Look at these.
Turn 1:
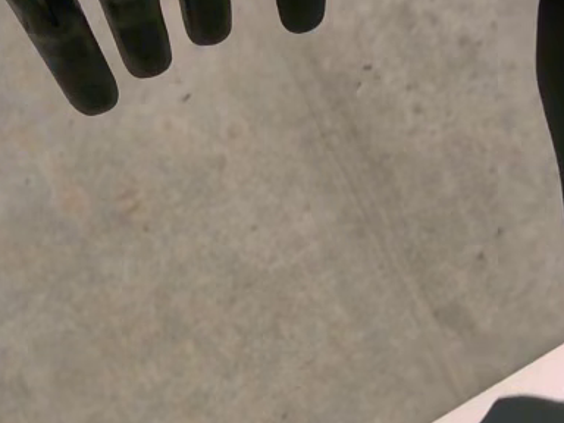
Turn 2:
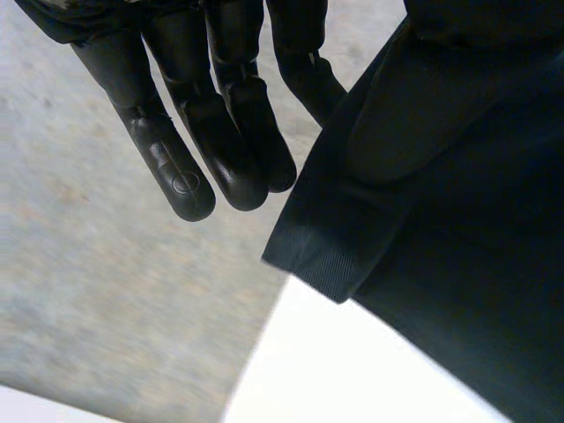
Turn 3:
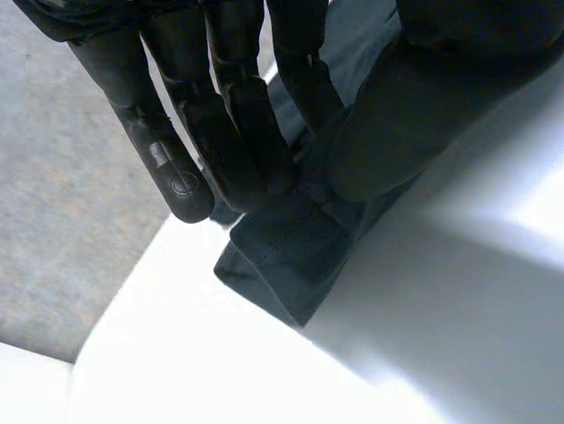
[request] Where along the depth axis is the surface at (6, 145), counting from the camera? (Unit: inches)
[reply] 21.7in
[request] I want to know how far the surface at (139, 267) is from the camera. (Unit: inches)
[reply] 25.6in
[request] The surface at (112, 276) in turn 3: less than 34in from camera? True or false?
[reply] true
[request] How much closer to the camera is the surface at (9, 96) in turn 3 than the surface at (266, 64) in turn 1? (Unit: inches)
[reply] 5.8in
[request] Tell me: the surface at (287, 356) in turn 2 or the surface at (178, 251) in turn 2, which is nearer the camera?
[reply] the surface at (287, 356) in turn 2
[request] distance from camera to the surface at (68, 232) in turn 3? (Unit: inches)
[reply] 24.2in
